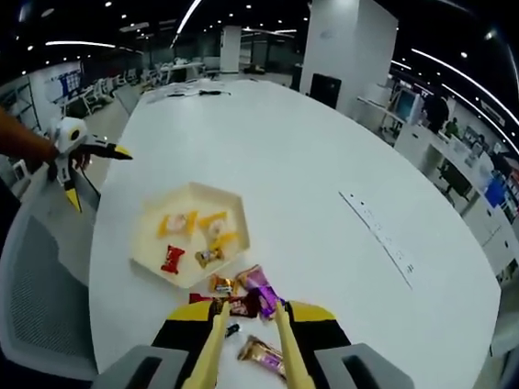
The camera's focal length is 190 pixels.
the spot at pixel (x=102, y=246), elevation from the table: 0.000 meters
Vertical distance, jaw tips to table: 0.149 meters
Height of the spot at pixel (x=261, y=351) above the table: 0.018 meters
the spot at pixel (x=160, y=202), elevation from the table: 0.024 meters
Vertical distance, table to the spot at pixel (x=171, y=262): 0.020 meters
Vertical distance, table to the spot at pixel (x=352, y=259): 0.000 meters
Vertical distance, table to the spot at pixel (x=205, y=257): 0.019 meters
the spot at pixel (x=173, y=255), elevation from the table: 0.022 meters
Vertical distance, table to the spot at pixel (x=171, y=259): 0.022 meters
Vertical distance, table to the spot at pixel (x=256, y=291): 0.017 meters
